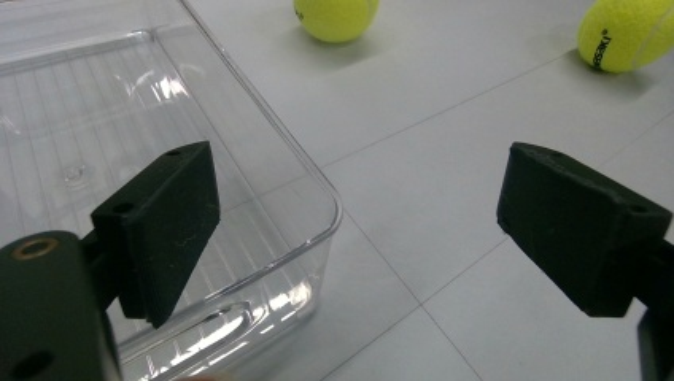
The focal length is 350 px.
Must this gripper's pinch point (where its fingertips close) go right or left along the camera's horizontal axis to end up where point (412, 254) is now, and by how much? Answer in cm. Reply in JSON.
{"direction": "right", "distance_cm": 3.3}

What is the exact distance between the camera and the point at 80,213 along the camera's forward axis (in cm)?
16.8

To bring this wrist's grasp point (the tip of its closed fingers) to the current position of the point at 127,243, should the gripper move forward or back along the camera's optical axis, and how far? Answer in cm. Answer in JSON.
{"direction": "back", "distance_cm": 4.3}

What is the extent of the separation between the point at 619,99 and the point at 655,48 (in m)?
0.039

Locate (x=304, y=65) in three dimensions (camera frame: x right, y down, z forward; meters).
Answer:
(-0.024, -0.094, 0.258)

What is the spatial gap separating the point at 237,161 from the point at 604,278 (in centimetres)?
17.3

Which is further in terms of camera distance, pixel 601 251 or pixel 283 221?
pixel 283 221

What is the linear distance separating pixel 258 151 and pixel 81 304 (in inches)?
6.17

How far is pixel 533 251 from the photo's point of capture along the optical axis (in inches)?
3.42

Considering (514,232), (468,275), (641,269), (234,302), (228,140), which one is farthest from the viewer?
(228,140)

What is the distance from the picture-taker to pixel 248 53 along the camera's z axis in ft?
0.859

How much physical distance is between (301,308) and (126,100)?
175 mm

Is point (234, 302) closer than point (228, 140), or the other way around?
point (234, 302)

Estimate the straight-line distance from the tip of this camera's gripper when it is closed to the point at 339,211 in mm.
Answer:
72

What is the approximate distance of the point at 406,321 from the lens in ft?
0.505

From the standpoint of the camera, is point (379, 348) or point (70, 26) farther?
point (70, 26)

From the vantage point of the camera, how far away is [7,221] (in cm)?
16.3

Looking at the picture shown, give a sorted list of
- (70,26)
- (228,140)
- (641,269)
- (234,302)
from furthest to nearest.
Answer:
(70,26) → (228,140) → (234,302) → (641,269)

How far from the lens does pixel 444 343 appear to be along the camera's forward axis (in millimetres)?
150

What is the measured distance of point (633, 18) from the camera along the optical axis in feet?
0.826

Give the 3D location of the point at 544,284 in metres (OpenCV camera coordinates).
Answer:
(0.104, 0.047, 0.171)

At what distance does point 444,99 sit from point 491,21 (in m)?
0.145

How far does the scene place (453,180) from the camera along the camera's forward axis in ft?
0.675

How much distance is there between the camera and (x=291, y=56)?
0.264 m

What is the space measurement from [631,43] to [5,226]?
41.0 centimetres

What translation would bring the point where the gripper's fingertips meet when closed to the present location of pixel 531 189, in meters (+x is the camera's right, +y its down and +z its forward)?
(0.044, 0.004, -0.021)

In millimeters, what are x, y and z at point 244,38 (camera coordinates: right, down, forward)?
(-74, -121, 273)
